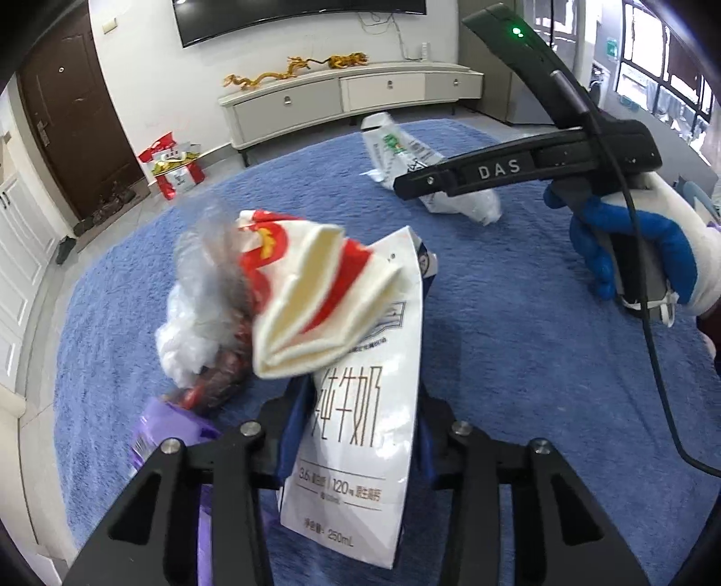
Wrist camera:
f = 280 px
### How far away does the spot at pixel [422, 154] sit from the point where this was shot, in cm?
19.1 cm

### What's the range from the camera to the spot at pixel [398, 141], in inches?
7.0 in

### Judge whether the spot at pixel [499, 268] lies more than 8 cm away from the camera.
Yes

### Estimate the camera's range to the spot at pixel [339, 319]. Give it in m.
0.107 m

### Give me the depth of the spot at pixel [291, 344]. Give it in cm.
10.1 cm

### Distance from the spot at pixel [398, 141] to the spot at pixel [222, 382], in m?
0.194 m

